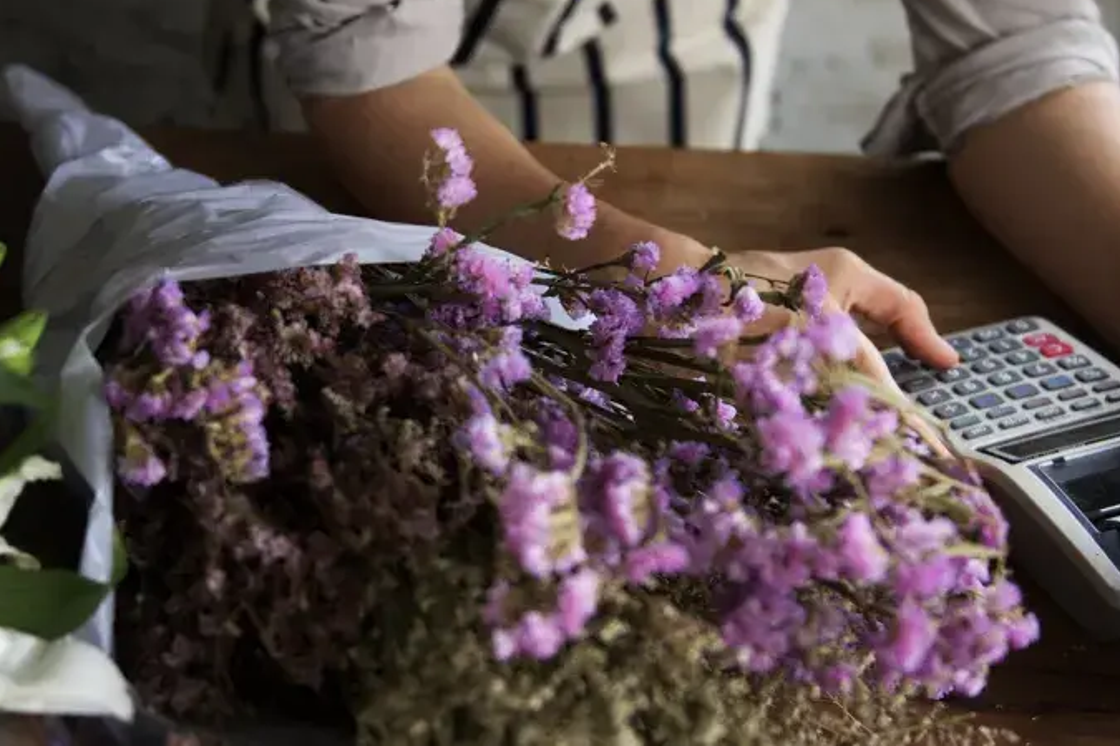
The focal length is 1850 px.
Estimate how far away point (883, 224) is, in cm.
117.7
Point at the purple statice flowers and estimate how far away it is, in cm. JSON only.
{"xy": [619, 453], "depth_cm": 63.8}
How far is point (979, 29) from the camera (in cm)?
119.4
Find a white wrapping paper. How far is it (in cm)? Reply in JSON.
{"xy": [136, 249], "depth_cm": 78.5}
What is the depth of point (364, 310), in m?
0.719
